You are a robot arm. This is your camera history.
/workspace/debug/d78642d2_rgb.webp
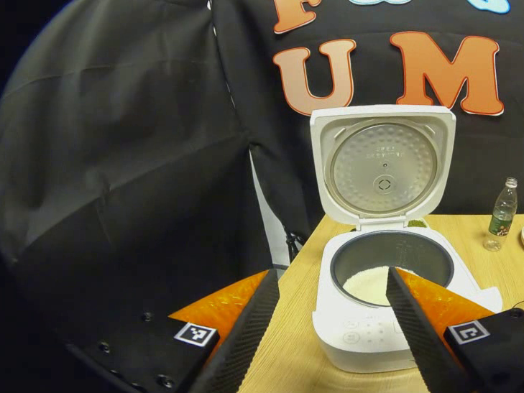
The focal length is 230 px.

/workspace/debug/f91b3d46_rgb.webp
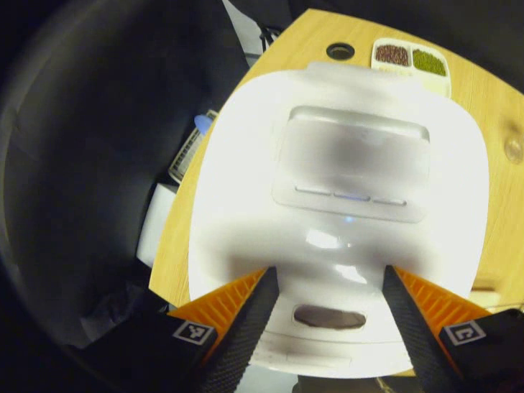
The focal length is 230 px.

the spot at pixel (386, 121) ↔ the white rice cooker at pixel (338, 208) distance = 92 millimetres
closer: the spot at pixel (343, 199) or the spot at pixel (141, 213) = the spot at pixel (343, 199)
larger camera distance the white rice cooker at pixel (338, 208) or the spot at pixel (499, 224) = the spot at pixel (499, 224)
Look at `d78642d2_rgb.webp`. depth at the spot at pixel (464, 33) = 296 millimetres
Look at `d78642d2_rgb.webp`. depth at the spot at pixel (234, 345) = 75 millimetres
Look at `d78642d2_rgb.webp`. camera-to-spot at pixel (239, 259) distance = 1032 millimetres
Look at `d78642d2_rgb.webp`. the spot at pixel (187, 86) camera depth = 744 millimetres
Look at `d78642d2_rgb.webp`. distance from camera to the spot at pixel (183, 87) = 726 millimetres
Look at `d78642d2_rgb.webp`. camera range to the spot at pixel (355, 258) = 399 millimetres
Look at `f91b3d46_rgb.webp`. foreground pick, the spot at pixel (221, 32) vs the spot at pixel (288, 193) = the spot at pixel (288, 193)
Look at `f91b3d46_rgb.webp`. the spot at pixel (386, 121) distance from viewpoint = 158 millimetres
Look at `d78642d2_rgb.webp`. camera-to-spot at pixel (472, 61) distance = 334 millimetres
